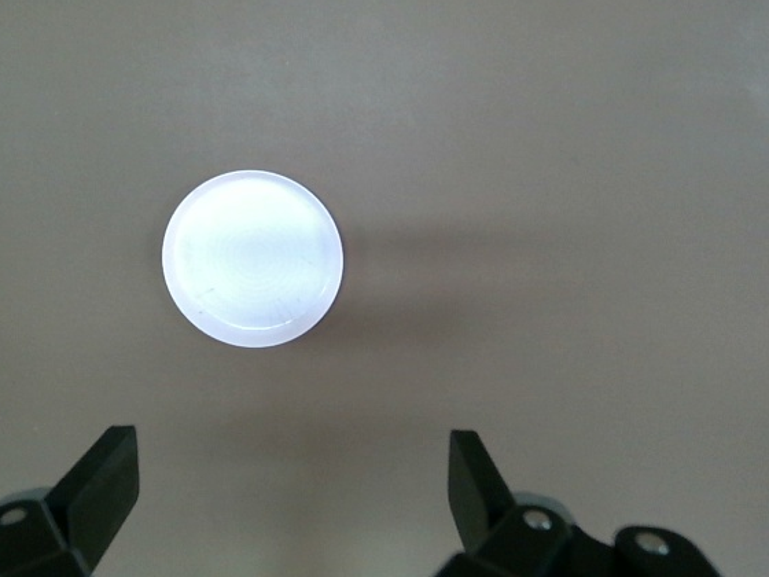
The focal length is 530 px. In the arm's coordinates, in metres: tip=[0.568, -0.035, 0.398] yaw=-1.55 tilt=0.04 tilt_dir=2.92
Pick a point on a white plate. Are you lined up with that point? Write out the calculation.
White plate: at (251, 250)
Going straight down, the gripper lands at: (322, 248)
Error right in the picture ≈ -0.073 m
Error up in the picture ≈ -0.001 m
Picture right, in the arm's axes = (cos(yaw), sin(yaw)) = (cos(-1.55), sin(-1.55)) = (0.021, -1.000)
Picture up, in the arm's axes = (-sin(yaw), cos(yaw)) = (1.000, 0.021)
Move = error right × picture right + error up × picture up = -0.073 × (0.021, -1.000) + (-0.001) × (1.000, 0.021) = (-0.003, 0.073) m
Goal = tip + move = (0.568, -0.035) + (-0.003, 0.073) = (0.565, 0.038) m
Length of the move = √((-0.003)² + 0.073²) = 0.073 m
Lined up (within 0.02 m)? 0.073 ≥ 0.02, so no
